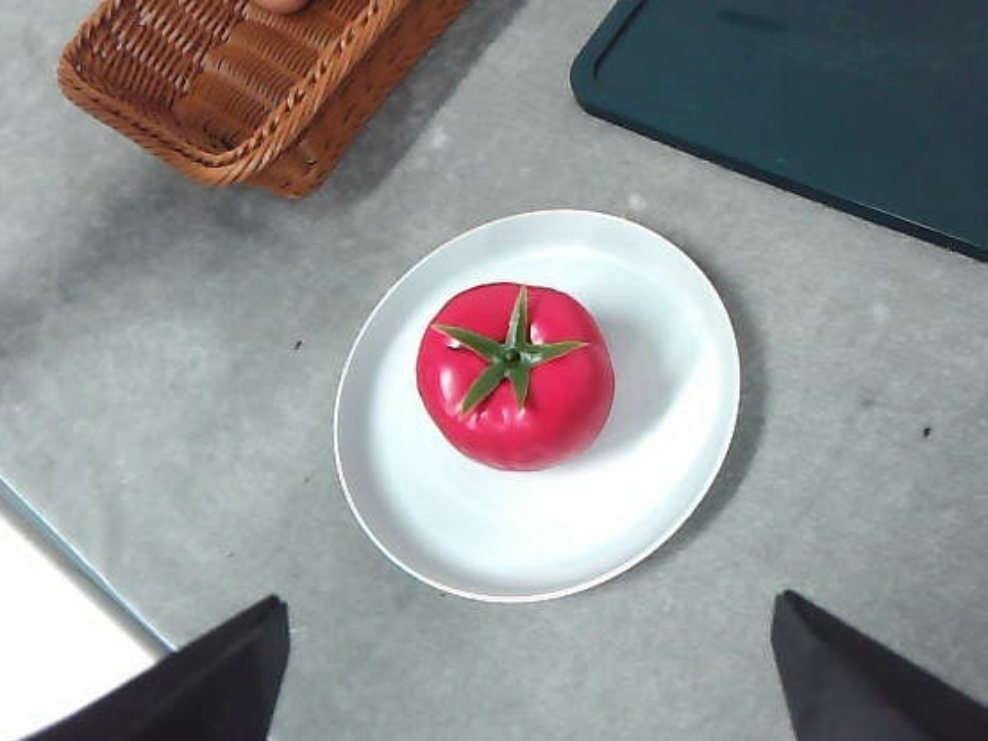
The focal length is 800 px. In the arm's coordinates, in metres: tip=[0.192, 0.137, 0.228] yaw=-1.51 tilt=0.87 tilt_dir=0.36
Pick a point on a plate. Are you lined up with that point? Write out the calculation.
Plate: at (486, 534)
Spot straight below the gripper: (714, 737)
Error right in the picture ≈ -0.089 m
Error up in the picture ≈ 0.084 m
Picture right, in the arm's axes = (cos(yaw), sin(yaw)) = (cos(-1.51), sin(-1.51)) = (0.061, -0.998)
Picture up, in the arm's axes = (-sin(yaw), cos(yaw)) = (0.998, 0.061)
Move = error right × picture right + error up × picture up = -0.089 × (0.061, -0.998) + 0.084 × (0.998, 0.061) = (0.078, 0.094) m
Goal = tip + move = (0.192, 0.137) + (0.078, 0.094) = (0.270, 0.231) m
Length of the move = √(0.078² + 0.094²) = 0.122 m
Lined up (within 0.02 m)? 0.122 ≥ 0.02, so no
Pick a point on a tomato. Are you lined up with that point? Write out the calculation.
Tomato: at (513, 365)
Spot straight below the gripper: (714, 737)
Error right in the picture ≈ -0.055 m
Error up in the picture ≈ 0.130 m
Picture right, in the arm's axes = (cos(yaw), sin(yaw)) = (cos(-1.51), sin(-1.51)) = (0.061, -0.998)
Picture up, in the arm's axes = (-sin(yaw), cos(yaw)) = (0.998, 0.061)
Move = error right × picture right + error up × picture up = -0.055 × (0.061, -0.998) + 0.130 × (0.998, 0.061) = (0.126, 0.063) m
Goal = tip + move = (0.192, 0.137) + (0.126, 0.063) = (0.318, 0.200) m
Length of the move = √(0.126² + 0.063²) = 0.141 m
Lined up (within 0.02 m)? 0.141 ≥ 0.02, so no
